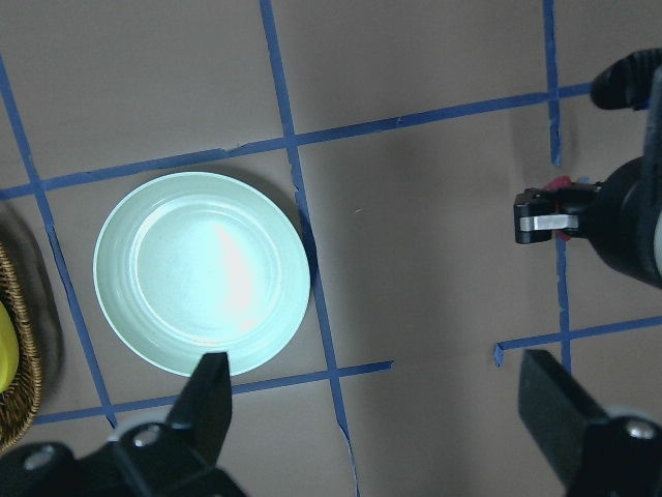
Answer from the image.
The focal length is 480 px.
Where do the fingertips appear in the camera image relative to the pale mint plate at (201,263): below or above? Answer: below
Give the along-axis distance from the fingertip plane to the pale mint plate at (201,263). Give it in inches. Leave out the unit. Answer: 11.6
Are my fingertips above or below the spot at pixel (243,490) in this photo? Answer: above
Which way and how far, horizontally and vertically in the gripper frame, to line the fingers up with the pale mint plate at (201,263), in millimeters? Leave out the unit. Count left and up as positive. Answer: 150, -40
